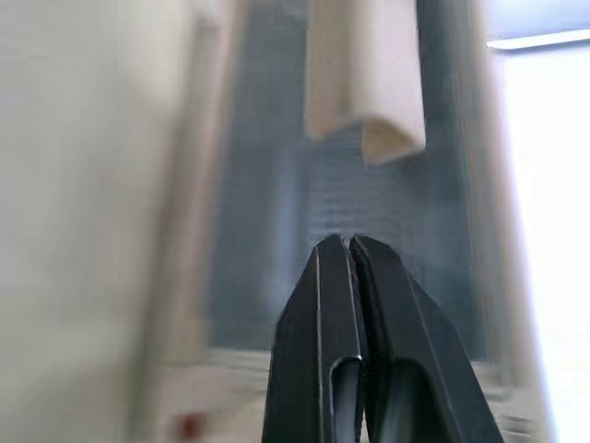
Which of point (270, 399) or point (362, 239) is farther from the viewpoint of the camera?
point (362, 239)

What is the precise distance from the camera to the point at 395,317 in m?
0.062

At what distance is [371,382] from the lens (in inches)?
2.44

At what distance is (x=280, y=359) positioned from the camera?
61 mm

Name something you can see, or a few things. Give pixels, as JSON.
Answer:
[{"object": "handle", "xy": [365, 88]}]

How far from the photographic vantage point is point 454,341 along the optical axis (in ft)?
0.207

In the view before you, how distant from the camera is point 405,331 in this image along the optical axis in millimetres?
60

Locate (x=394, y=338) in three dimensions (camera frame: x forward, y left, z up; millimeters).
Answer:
(59, -17, -19)

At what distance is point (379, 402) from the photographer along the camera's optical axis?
0.061 metres

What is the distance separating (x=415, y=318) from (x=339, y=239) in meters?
0.028

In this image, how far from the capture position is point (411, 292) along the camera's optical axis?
0.070 m

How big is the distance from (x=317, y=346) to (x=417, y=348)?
0.052ft

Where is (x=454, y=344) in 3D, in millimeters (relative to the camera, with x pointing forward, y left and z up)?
(62, -28, -21)

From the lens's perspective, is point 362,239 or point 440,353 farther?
point 362,239

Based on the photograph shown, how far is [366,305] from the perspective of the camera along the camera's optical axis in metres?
0.067

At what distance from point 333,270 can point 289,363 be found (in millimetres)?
21
